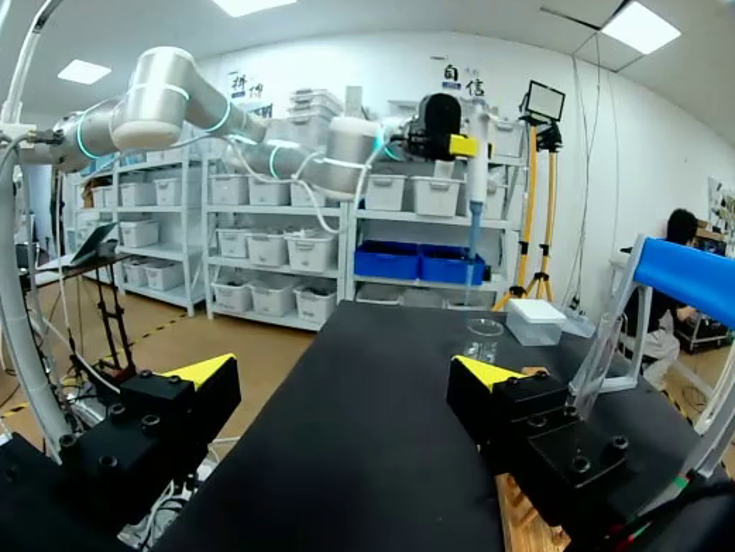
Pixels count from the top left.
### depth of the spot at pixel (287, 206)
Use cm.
The depth is 197.5 cm.

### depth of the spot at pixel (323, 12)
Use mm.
Maybe 1699 mm.

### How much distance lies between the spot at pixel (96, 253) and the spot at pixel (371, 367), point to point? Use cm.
About 147.0 cm, straight-line.

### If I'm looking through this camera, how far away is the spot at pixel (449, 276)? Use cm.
It's about 185.7 cm away.

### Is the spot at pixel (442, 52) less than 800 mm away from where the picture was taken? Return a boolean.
False

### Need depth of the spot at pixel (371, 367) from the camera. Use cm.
Roughly 49.5 cm.

